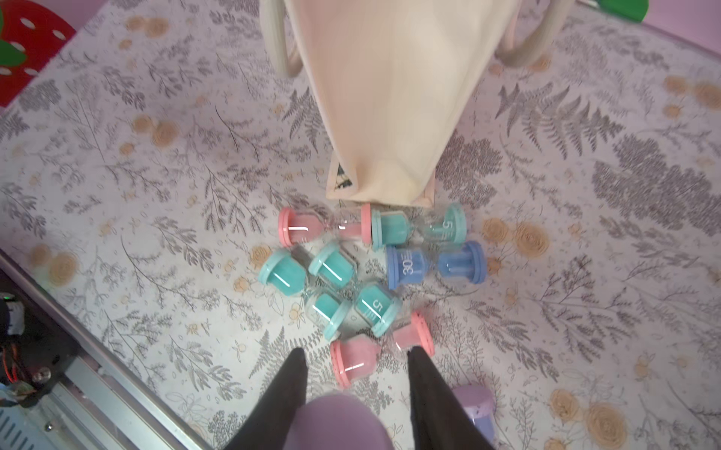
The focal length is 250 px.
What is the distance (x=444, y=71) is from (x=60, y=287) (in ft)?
1.587

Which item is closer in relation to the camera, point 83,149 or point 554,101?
point 554,101

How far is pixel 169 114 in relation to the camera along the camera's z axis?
1.199 ft

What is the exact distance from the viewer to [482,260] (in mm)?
254

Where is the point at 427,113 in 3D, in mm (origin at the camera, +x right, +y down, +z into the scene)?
(50, -70, 177)

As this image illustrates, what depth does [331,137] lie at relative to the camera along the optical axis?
17.0 cm

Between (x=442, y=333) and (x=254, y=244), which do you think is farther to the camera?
(x=254, y=244)

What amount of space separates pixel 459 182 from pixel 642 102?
0.263 m

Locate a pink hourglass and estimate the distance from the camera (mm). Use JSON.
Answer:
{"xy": [358, 359], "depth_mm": 251}

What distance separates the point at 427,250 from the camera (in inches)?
11.99

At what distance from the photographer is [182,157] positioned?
1.144 feet

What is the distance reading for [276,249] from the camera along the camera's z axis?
12.30 inches

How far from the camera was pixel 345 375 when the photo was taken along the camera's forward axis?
0.242 m

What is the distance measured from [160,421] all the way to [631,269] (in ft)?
1.807

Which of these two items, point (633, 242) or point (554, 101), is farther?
point (554, 101)

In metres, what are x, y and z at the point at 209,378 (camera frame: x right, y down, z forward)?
(-0.166, 0.167, 0.285)

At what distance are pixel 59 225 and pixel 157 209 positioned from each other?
0.134 meters

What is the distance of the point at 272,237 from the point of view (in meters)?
0.317

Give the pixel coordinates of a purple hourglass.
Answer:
(340,420)
